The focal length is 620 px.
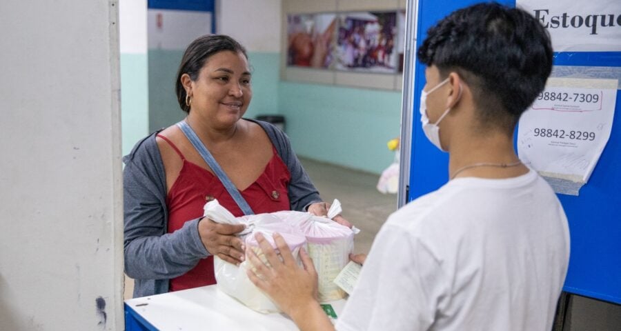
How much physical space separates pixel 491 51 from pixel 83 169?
3.15 ft

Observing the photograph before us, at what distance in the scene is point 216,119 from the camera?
213 centimetres

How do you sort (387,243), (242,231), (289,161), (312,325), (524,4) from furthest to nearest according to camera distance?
1. (289,161)
2. (524,4)
3. (242,231)
4. (312,325)
5. (387,243)

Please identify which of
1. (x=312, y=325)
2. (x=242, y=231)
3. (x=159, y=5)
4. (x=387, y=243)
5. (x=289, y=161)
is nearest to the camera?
(x=387, y=243)

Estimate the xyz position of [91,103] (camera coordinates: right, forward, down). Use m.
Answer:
(-0.51, 1.46, -0.15)

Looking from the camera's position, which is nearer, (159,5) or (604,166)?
(604,166)

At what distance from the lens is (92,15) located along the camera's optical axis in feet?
4.67

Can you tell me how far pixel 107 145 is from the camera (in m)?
1.49

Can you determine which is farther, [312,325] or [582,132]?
[582,132]

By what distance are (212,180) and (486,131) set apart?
115 cm

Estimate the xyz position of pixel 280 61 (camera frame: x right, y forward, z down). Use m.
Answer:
(-0.46, 9.50, -1.59)

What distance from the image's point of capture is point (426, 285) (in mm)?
1027

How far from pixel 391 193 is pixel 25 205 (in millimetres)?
5915

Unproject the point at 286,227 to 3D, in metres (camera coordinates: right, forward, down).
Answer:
(-0.06, 1.63, 0.16)

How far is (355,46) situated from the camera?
8.29 metres

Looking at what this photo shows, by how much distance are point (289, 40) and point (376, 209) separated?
3.89 metres

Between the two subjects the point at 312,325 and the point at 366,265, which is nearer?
the point at 366,265

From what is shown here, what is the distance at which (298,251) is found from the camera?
1.54 m

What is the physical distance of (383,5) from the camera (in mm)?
7727

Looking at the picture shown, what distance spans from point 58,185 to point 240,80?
89 centimetres

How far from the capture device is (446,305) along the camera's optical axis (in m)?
1.05

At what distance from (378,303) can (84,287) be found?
0.81m

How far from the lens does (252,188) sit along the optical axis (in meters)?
2.12
